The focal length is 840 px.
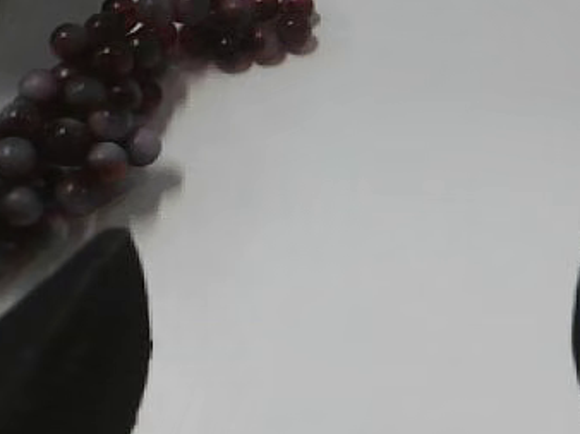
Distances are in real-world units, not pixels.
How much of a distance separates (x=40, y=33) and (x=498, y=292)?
0.925 ft

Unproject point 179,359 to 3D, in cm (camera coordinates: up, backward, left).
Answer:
(-5.9, -37.3, 4.6)

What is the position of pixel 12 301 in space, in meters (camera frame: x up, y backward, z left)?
(-0.035, -0.390, 0.120)

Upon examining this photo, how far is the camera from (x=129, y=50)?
0.41 meters

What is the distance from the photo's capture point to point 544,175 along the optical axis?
16.28 inches

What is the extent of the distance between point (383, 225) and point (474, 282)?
5.0 centimetres

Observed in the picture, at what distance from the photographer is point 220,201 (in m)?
0.41

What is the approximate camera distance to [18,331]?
0.310 ft

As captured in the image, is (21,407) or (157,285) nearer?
(21,407)

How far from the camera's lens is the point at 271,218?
40.6 cm

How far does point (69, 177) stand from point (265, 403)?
12.8cm

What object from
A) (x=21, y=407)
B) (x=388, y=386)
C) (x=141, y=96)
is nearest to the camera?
(x=21, y=407)

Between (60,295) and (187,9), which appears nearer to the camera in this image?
(60,295)

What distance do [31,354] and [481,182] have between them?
34.5cm

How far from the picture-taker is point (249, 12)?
1.440 feet

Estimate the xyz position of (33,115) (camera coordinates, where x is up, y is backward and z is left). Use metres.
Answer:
(0.044, -0.373, 0.109)

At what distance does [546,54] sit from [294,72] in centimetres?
14.2

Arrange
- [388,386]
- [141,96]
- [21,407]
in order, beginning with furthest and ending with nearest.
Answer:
[141,96] > [388,386] > [21,407]

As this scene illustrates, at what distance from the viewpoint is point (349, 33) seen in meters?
0.47

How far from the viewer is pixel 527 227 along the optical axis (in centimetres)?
39.8

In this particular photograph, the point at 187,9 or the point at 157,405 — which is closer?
the point at 157,405

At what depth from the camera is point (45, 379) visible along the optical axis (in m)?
0.09

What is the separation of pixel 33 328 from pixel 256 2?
37.6cm
